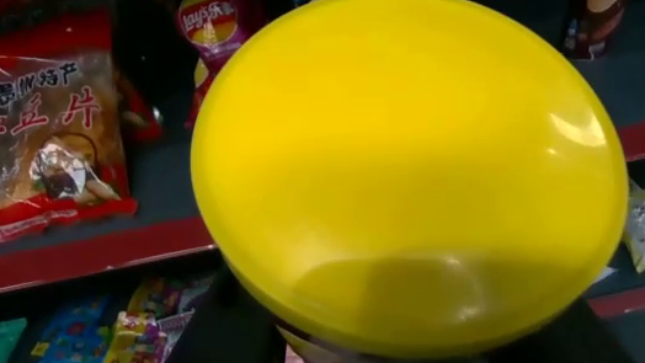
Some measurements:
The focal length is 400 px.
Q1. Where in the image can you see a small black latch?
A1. I can't answer that: there isn't a small black latch in the photo.

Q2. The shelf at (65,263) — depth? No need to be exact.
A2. 449 millimetres

